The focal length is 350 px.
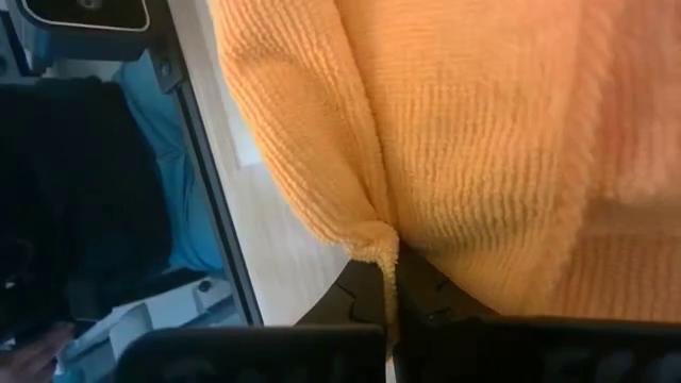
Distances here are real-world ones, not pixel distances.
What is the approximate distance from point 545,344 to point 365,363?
1.9 cm

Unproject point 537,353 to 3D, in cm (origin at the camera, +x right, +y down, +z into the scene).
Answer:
(2.0, 1.7, 3.6)

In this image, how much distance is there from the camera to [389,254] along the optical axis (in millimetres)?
89

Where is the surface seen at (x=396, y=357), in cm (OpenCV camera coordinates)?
(1.3, 4.0, 8.3)

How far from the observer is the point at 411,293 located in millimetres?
71

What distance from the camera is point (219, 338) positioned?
0.114ft

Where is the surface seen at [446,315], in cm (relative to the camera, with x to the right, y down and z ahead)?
(1.8, 2.2, 6.1)

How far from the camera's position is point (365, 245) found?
9.1 cm

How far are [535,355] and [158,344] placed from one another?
0.039 metres

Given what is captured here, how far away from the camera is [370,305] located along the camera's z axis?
0.213ft

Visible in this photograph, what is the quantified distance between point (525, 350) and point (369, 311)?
0.102 feet

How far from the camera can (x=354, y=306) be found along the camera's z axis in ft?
0.209

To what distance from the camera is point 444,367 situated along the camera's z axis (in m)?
0.054

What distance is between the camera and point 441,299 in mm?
67

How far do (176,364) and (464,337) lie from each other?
0.037 metres

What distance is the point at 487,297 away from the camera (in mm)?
90
